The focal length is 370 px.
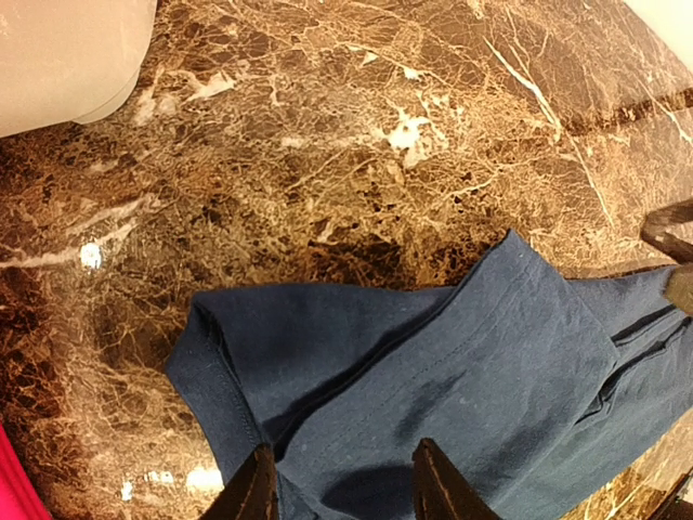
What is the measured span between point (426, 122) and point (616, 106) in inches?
8.68

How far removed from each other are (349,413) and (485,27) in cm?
22.6

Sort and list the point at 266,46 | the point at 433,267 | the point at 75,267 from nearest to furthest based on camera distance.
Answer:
the point at 75,267 < the point at 266,46 < the point at 433,267

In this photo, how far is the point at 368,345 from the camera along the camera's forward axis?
13.5 cm

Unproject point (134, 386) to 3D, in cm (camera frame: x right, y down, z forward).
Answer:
(-8.1, 5.0, 12.8)

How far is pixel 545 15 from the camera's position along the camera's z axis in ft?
0.682

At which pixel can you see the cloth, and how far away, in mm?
(433, 369), 141 mm

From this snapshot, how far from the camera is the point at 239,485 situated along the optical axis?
2.69 inches

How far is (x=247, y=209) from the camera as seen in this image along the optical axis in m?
0.142

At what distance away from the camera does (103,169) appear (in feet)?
0.402

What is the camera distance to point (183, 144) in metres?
0.133

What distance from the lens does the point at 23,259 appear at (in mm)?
111

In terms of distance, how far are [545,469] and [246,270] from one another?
9.10 inches

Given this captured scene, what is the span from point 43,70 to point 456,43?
0.195 m

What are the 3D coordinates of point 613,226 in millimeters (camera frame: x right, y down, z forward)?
(212, -26, 229)

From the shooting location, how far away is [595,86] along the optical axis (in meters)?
0.227

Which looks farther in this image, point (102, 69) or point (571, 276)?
point (571, 276)

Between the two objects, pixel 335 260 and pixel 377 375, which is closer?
pixel 377 375
